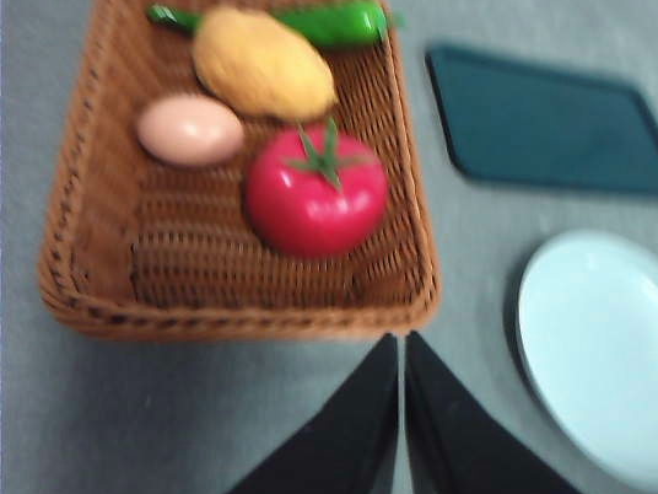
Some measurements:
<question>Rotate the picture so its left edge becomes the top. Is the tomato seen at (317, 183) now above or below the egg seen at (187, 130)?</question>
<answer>below</answer>
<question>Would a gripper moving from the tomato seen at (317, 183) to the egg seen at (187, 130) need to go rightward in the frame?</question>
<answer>no</answer>
